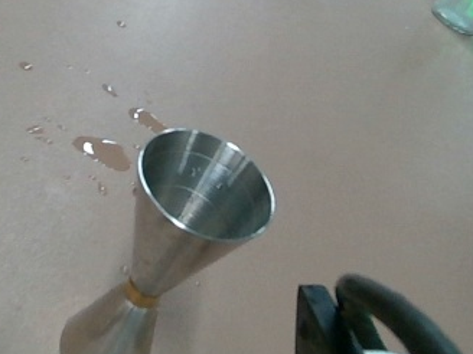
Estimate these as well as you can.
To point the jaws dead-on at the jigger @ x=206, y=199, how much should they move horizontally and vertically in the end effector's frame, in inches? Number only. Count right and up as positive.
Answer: +1.0, +0.9
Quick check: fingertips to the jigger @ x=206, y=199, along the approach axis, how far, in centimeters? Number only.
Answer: 4.3
